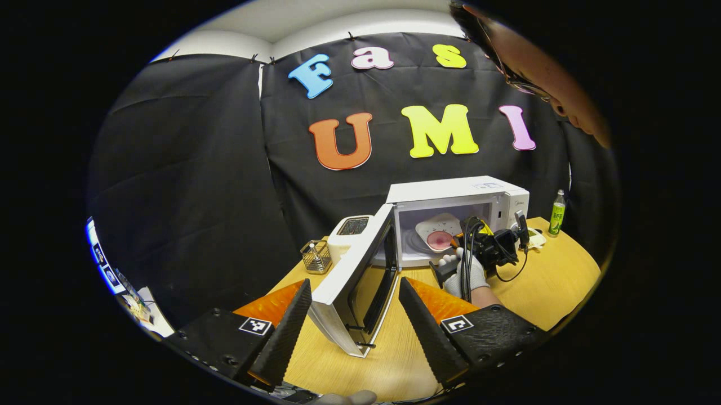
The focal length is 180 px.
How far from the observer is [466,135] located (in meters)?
0.672

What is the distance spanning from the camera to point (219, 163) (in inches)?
23.68

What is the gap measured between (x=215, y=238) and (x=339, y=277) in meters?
0.742

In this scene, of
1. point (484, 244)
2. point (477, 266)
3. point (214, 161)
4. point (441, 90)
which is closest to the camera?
point (477, 266)

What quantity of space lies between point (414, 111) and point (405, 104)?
58mm

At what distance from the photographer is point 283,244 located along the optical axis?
856 mm

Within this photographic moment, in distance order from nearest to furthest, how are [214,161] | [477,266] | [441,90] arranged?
1. [477,266]
2. [214,161]
3. [441,90]

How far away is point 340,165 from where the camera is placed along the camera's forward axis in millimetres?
795

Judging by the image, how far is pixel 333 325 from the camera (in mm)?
160

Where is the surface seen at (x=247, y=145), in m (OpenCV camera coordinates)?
(-0.535, -0.322, 0.697)

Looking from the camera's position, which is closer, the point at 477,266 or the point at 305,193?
the point at 477,266

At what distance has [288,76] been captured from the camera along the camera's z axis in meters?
0.710

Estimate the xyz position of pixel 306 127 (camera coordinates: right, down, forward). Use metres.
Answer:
(-0.258, -0.431, 0.775)

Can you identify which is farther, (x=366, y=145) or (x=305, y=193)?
(x=305, y=193)

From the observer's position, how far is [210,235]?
57.7cm

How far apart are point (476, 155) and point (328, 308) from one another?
866mm

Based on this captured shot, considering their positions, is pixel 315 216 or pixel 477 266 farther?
pixel 315 216

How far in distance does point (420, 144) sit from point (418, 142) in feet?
0.053

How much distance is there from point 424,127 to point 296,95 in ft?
2.232

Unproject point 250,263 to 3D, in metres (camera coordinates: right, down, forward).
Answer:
(-0.532, 0.322, 0.719)

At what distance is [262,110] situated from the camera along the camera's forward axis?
775mm

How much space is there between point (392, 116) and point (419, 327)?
2.773ft

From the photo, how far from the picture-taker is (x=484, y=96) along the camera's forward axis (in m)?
0.583
